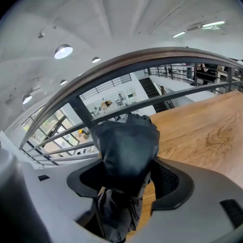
**Question:** What distance separates the surface at column 185, row 90 from the camera, in m? Leave out the unit.
**Answer:** 0.30

**Question:** how far is it the surface at column 139, row 88 to the surface at column 171, row 70
In m, please. Leave out the unit.
**Answer:** 1.79

**Question:** Checking: how far is the surface at column 164, row 80 from my camera right now, in m? Leave out the unit.
**Answer:** 3.24

**Question:** the surface at column 139, row 88 vs the surface at column 173, row 81, which is further away
**Answer:** surface at column 139, row 88

**Question:** I need to know which is nearer the camera, the surface at column 125, row 78 or the surface at column 171, row 70.
**Answer:** surface at column 171, row 70

